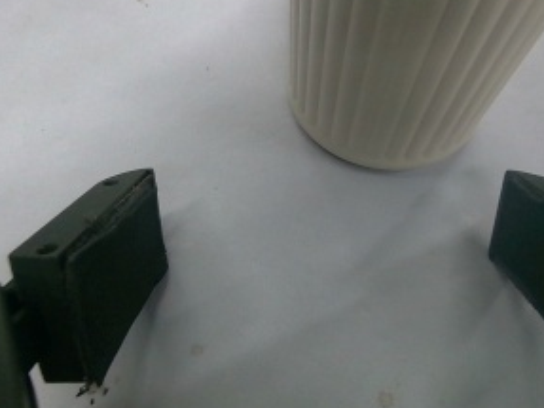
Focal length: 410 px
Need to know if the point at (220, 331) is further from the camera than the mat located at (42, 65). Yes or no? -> No
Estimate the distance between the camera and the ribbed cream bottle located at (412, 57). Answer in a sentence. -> I'd say 73 millimeters.
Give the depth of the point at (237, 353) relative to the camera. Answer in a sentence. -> I'd estimate 93 millimeters.
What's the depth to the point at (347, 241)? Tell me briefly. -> About 103 millimeters.
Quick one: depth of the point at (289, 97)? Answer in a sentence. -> The point at (289, 97) sits about 119 millimeters away.
